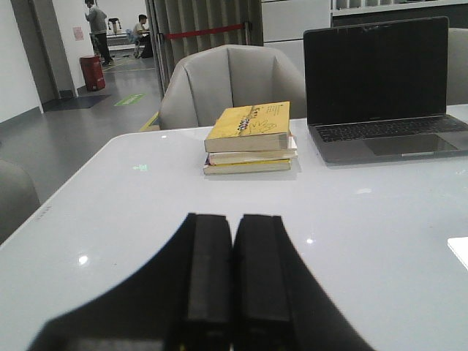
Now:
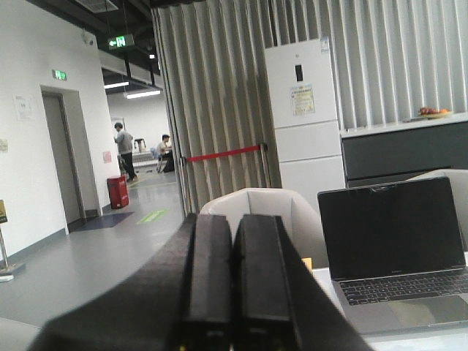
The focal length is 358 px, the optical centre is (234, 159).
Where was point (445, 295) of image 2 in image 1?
[422, 133]
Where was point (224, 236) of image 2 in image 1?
on the gripper
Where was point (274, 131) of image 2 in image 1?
[260, 6]
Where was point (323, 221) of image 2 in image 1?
[306, 62]
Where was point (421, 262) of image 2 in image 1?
[401, 108]
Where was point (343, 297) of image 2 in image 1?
[318, 137]
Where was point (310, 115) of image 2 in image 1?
out of view
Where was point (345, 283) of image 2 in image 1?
[321, 127]
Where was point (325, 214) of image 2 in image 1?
[310, 56]
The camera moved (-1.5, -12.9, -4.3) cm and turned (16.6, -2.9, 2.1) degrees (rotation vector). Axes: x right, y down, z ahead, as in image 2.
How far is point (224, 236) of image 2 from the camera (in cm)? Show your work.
In image 1: it moves with the camera, so can't triangulate
Depth ≈ 10.2 cm
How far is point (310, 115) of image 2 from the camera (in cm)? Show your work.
In image 1: out of view, so can't triangulate
Depth ≈ 332.3 cm
